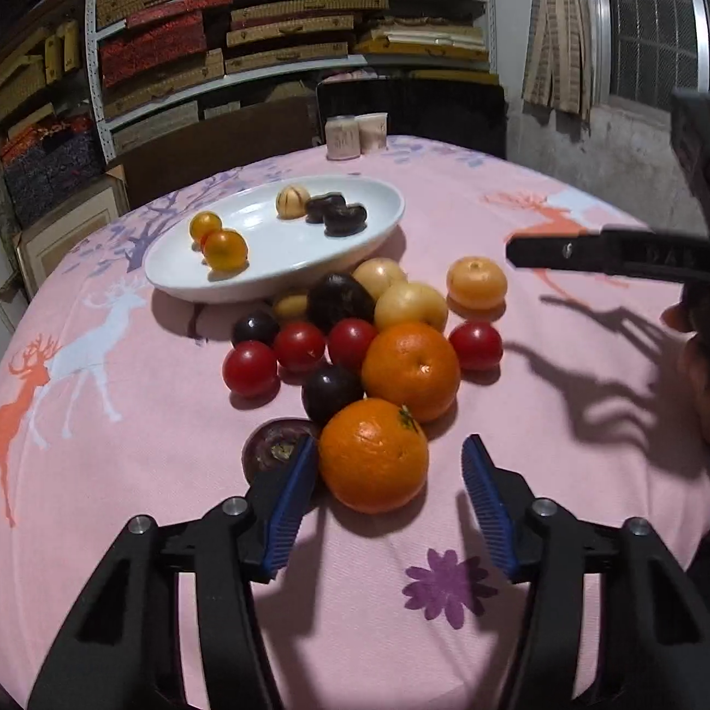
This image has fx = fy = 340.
In distance from the camera, the orange at x=373, y=457 compared with the white plate at x=289, y=252 is closer.
toward the white plate at x=289, y=252, the camera-relative depth direction for the dark purple round fruit at x=331, y=388: farther
Toward the dark purple round fruit at x=331, y=388, the white plate at x=289, y=252 must move in the image in this vertical direction: down.
